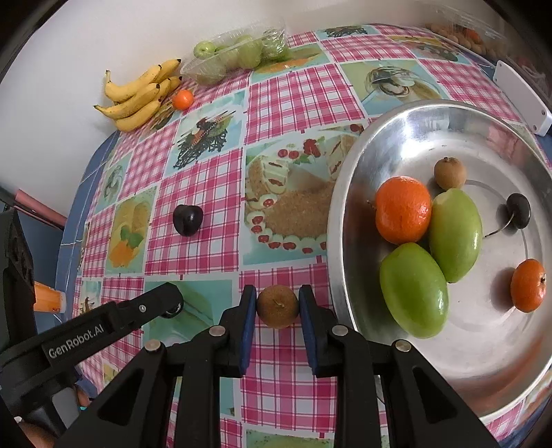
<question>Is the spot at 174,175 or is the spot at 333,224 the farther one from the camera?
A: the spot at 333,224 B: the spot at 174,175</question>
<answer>B: the spot at 174,175</answer>
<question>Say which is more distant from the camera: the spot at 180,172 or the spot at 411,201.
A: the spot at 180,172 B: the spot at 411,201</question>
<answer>A: the spot at 180,172</answer>
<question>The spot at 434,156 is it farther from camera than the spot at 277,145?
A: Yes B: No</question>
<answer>B: No</answer>
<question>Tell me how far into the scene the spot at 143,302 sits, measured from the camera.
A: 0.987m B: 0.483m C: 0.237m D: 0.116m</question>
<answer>D: 0.116m</answer>
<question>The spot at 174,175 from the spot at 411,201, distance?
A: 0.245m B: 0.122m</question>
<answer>A: 0.245m</answer>
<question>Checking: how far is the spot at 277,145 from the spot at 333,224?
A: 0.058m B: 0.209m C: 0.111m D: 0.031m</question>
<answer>C: 0.111m</answer>
